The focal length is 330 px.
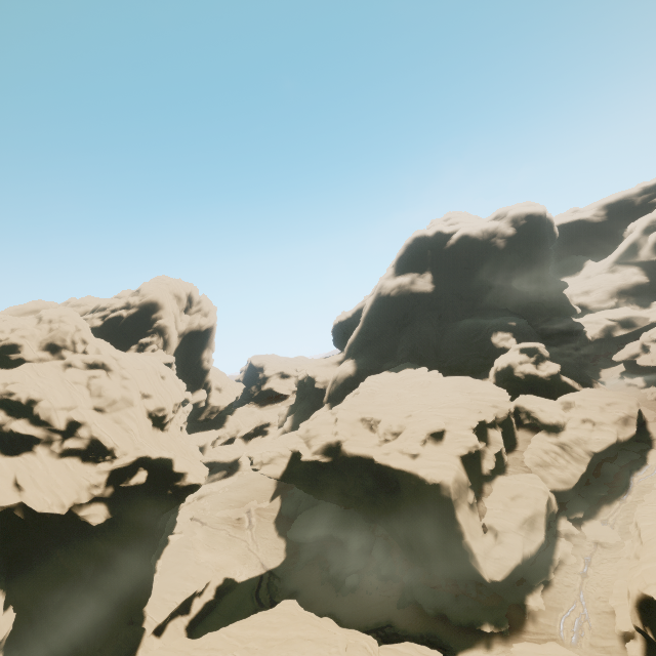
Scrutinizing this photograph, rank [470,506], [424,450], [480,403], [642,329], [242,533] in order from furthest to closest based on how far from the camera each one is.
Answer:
[642,329] → [242,533] → [480,403] → [424,450] → [470,506]

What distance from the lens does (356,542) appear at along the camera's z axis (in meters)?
42.1

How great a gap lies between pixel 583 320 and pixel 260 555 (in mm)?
74895

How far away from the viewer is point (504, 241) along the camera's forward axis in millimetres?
69875

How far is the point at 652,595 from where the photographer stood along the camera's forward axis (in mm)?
20125

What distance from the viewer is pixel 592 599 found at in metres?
25.7

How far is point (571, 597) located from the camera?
26.3 meters

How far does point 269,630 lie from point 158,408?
113ft

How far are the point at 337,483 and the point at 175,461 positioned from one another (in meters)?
20.0

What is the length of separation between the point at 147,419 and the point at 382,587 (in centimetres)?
3698

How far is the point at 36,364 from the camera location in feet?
153

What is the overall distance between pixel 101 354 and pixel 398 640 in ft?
169

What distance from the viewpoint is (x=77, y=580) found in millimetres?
32719

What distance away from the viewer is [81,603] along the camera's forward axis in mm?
33469

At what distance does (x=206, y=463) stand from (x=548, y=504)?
68.5m

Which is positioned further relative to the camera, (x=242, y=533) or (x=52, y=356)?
(x=242, y=533)

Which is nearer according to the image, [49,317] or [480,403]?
[480,403]

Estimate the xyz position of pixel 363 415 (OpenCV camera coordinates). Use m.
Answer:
(4.89, 12.12, 45.34)

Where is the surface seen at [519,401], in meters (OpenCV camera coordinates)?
(25.19, 9.66, 43.22)

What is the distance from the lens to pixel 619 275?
239 ft

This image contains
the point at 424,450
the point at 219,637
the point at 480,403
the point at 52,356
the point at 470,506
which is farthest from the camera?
the point at 52,356

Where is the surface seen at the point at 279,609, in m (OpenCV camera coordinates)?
(-3.94, 22.75, 26.52)

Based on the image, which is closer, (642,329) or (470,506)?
(470,506)
